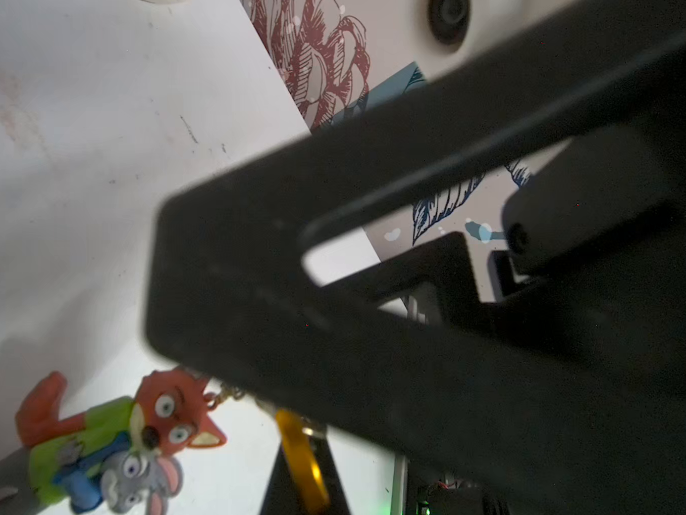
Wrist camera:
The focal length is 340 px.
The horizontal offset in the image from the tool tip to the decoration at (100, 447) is 6.3 cm to the left.
